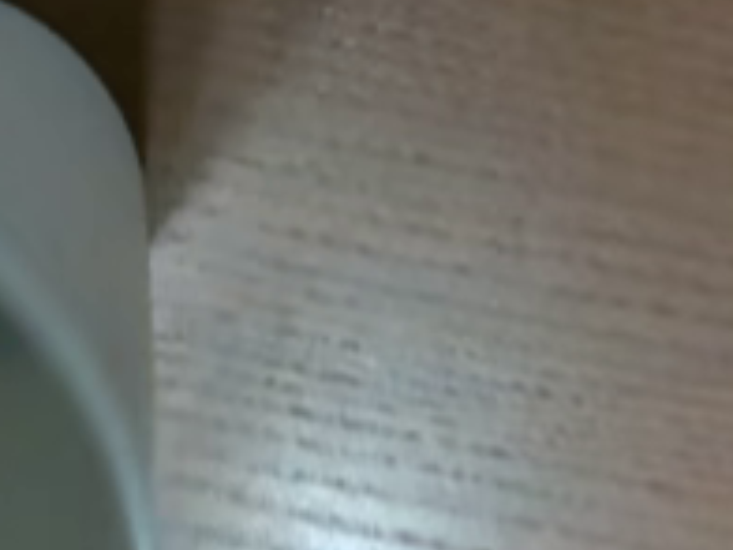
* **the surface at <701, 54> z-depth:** 157 mm.
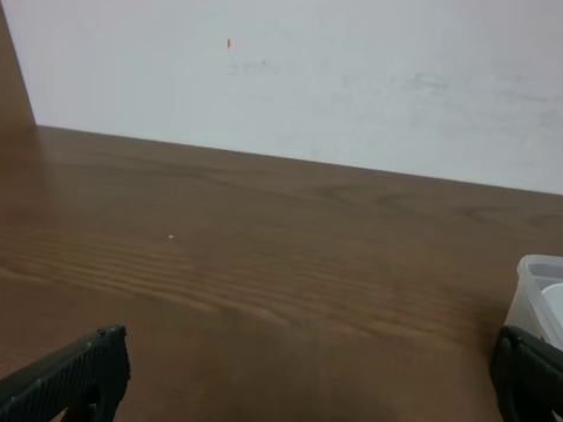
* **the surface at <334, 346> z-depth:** 305 mm.
